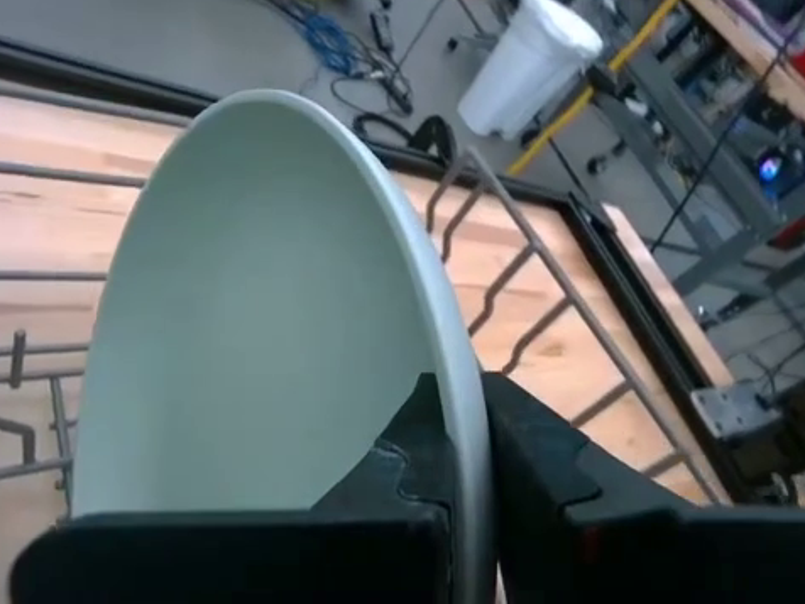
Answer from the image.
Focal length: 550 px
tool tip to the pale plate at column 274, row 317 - 73 mm
